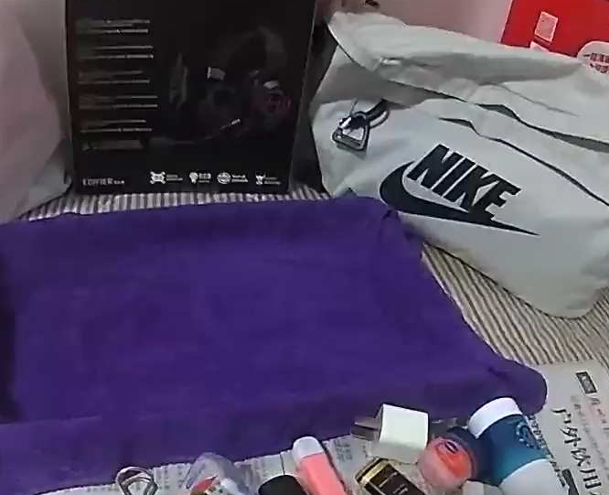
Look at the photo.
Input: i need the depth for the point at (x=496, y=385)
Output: Around 34.6 centimetres.
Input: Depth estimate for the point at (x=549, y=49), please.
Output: Around 51.1 centimetres.
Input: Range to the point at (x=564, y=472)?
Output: Around 32.7 centimetres.
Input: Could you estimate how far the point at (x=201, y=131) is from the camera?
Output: Around 50.4 centimetres.
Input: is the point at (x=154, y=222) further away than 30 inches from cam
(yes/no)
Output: No.
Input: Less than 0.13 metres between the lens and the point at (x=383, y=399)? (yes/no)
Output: No.
